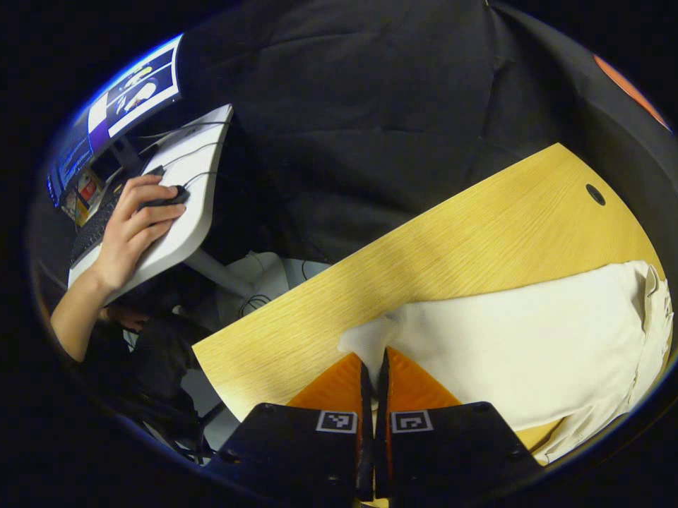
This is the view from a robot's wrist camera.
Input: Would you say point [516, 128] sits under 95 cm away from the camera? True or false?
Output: True.
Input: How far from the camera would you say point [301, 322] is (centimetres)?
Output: 17.1 cm, roughly.
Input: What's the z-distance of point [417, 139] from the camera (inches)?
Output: It's 21.6 in away.
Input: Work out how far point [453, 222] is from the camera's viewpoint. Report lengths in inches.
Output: 7.8 in.
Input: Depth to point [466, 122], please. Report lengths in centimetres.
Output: I'd say 45.9 cm.
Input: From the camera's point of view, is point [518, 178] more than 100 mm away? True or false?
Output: True.
